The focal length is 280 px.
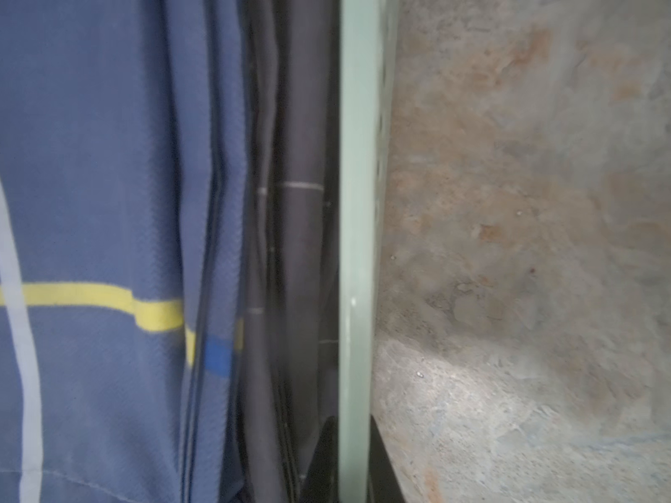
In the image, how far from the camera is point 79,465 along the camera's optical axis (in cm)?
11.9

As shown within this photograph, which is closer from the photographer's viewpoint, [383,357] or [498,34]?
[498,34]

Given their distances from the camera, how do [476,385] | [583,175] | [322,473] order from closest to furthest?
[322,473] → [583,175] → [476,385]

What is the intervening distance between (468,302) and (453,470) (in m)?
0.082

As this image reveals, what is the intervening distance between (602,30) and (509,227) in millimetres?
71

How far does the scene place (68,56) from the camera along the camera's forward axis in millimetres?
87

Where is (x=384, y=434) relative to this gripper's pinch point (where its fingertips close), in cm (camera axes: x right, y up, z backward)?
(2.1, -3.9, -5.4)

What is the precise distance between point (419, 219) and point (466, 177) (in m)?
0.026

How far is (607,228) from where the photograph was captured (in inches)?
4.08

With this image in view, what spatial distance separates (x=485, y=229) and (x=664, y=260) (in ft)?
0.204

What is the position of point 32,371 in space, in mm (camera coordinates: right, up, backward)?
(-121, -45, -119)

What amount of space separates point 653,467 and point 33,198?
9.99 inches

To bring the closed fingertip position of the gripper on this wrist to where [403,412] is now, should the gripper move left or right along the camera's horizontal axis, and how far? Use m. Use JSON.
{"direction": "right", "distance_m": 0.029}

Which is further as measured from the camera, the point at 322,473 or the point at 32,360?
the point at 32,360

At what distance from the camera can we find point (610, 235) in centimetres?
10.3

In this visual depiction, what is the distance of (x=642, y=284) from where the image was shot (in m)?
0.101

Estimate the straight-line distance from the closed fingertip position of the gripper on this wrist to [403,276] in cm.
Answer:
6.4

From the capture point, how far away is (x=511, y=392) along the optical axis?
0.401ft

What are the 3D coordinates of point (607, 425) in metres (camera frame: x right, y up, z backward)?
(0.114, -0.068, -0.110)

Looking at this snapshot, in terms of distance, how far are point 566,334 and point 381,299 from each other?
0.080m

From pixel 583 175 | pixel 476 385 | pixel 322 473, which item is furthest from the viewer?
pixel 476 385

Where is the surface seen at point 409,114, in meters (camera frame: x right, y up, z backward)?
(0.033, 0.057, -0.126)

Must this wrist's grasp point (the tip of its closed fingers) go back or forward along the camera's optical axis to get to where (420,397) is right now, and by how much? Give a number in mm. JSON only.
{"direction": "forward", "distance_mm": 44}

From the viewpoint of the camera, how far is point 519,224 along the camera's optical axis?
0.376ft

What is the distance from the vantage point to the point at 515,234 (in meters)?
0.116

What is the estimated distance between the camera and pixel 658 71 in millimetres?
94
